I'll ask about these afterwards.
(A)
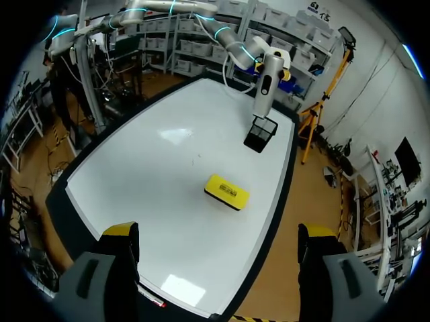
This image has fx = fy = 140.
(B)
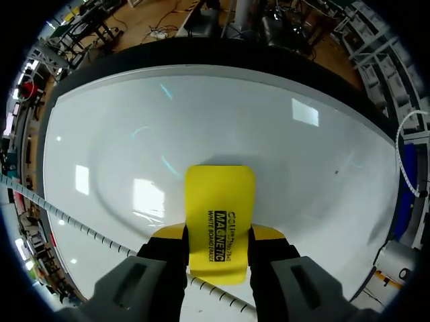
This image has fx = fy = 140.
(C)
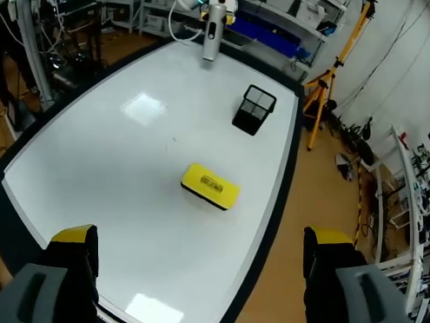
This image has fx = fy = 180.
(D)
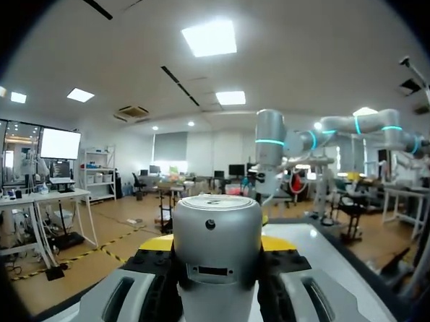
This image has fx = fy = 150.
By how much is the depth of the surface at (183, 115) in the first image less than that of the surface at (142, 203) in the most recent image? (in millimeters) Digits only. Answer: 3386
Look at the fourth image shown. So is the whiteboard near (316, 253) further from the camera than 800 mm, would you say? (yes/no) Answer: No.
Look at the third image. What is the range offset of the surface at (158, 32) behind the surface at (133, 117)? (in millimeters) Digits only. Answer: 1582
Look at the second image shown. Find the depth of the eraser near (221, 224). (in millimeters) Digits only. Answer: 87
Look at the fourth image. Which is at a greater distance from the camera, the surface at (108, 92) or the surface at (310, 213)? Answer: surface at (108, 92)
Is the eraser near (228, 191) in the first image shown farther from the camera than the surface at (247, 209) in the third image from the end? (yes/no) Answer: Yes.
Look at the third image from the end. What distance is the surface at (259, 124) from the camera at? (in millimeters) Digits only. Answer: 123
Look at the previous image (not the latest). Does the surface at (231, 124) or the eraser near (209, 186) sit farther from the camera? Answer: surface at (231, 124)
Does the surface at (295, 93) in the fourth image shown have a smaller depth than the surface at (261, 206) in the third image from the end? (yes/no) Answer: No.
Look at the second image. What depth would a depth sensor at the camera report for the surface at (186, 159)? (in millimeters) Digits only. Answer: 122
